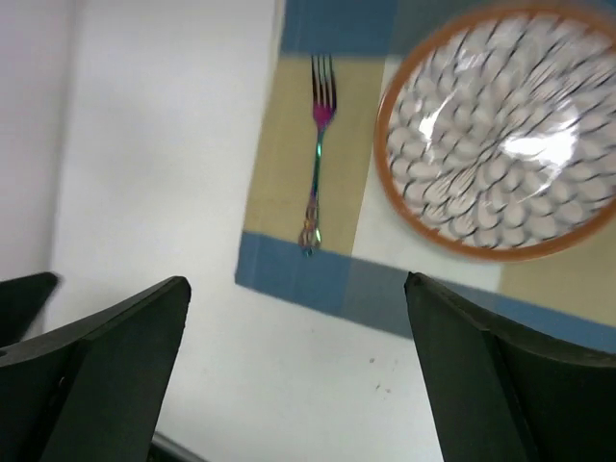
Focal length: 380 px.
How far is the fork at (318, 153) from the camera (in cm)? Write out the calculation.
Physical size ~ 20.5 cm
Endpoints: (312, 253), (325, 56)
Apparent size = sqrt((325 - 312)**2 + (253 - 56)**2) = 197 px
Depth = focal length * physical size / apparent size = 380 * 20.5 / 197 = 39.5 cm
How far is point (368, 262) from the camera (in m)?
0.379
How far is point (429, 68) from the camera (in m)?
0.331
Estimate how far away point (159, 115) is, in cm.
49.2
